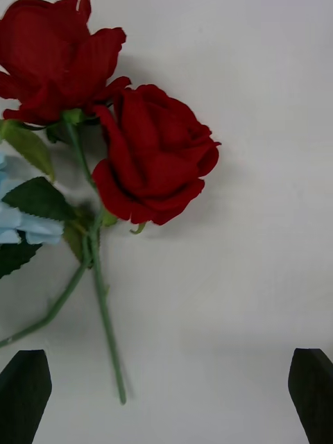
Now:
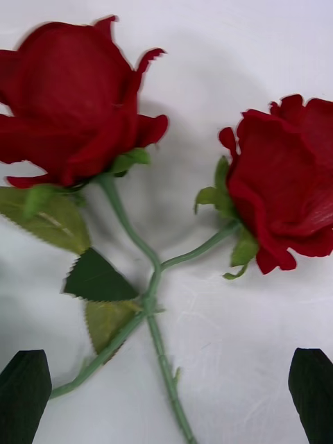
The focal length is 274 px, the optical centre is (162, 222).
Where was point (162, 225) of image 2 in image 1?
hidden
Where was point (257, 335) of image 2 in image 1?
[279, 208]
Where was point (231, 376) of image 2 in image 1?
[263, 247]
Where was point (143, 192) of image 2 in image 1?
hidden
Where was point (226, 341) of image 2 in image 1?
[252, 218]
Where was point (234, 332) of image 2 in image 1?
[258, 209]
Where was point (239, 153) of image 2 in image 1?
moved
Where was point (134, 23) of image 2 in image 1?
out of view
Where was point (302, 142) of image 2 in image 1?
moved
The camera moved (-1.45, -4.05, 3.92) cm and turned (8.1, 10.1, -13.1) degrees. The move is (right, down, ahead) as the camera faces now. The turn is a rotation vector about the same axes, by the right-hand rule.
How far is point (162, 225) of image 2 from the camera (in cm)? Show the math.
Same point in image 1: hidden, so can't triangulate
Depth by eye ≈ 17.5 cm
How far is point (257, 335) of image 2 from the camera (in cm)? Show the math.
Same point in image 1: (279, 208)
Lens distortion: small
Without the rotation = (279, 208) rotated by (-8.1, -10.1, 13.1) degrees = (222, 267)
Disparity in y = 267 - 335 = -68 px
Pixels from centre = 267 - 222 = 45 px
Depth = (focal length * move down - pixels from centre * move ahead) / disparity = (274 * (-4.05) - 45 * 3.92) / (-68) = (-1109.7 - 176.4) / (-68) = -1286.1 / (-68) = 18.9 cm
